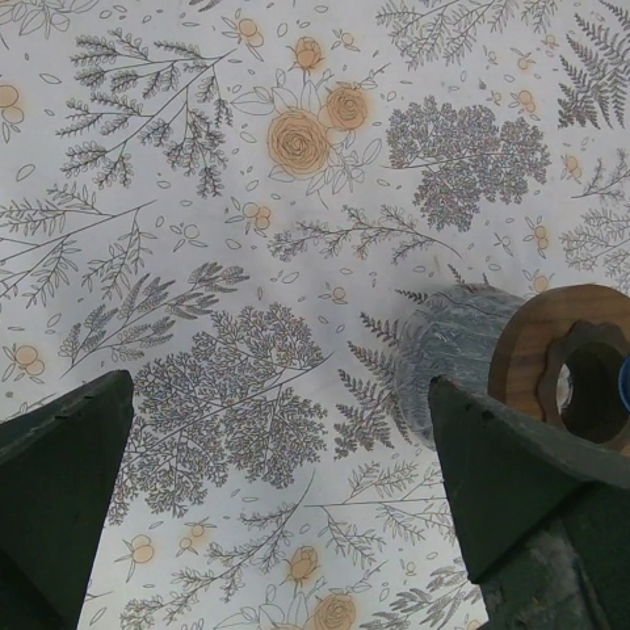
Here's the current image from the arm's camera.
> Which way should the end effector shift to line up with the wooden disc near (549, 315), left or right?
Right.
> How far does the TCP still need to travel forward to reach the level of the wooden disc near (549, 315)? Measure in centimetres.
Roughly 6.7 cm.
